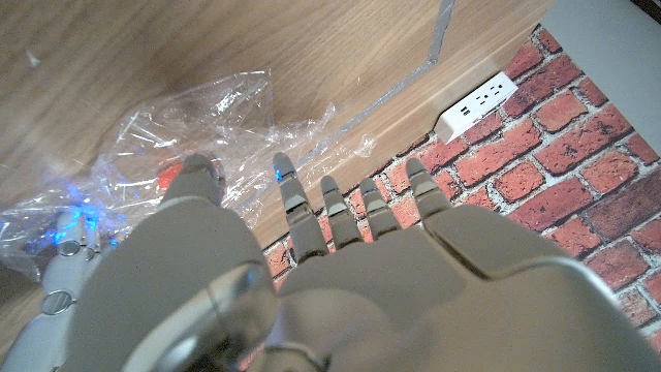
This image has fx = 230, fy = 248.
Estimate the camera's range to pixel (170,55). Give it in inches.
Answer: ~4.8 in
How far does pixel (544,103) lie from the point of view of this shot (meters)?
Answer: ~0.495 m
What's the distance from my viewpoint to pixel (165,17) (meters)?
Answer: ~0.109 m
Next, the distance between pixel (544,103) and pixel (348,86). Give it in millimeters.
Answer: ~529 mm
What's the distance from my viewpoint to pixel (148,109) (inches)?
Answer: ~5.5 in
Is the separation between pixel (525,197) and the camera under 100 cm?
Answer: yes
